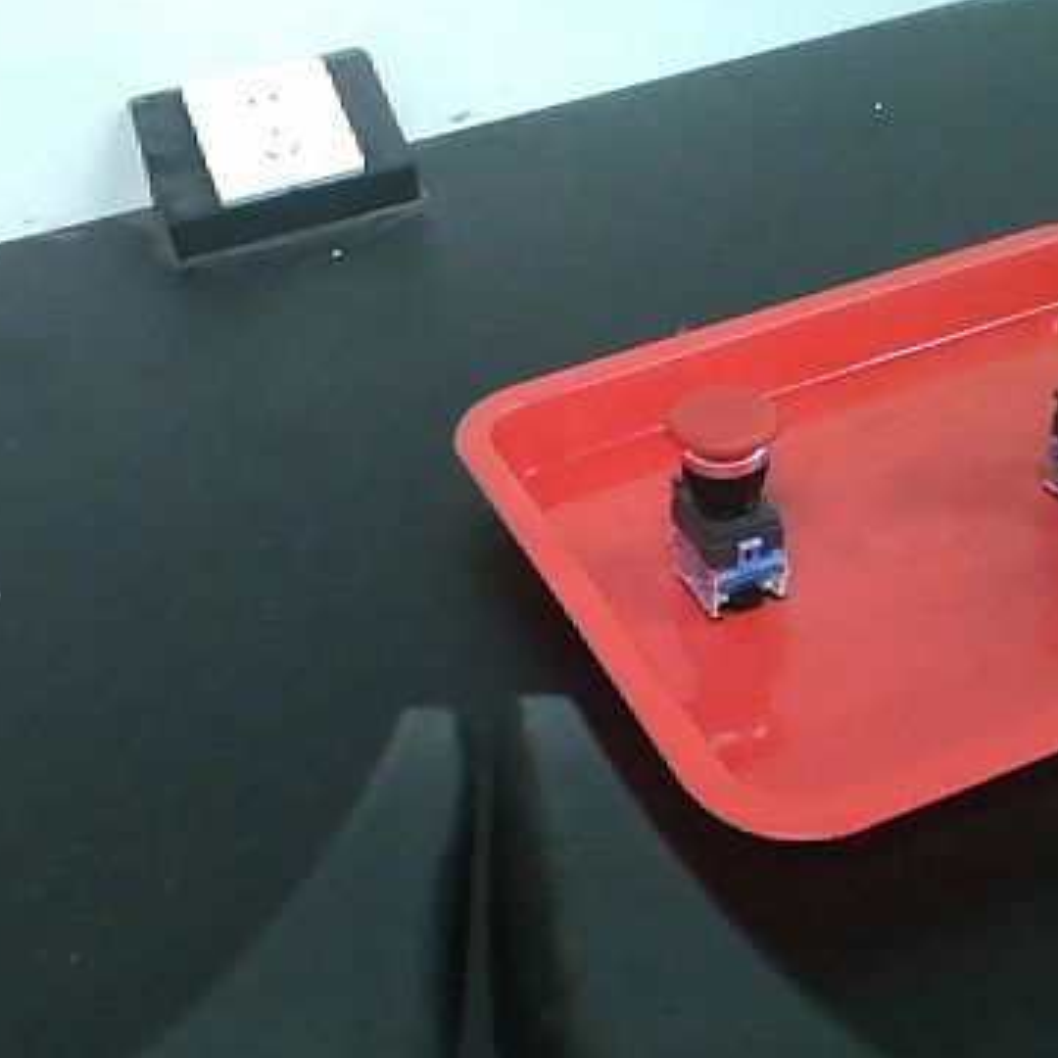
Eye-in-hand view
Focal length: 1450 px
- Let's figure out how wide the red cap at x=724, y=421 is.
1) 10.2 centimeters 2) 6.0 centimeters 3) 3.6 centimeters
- 3) 3.6 centimeters
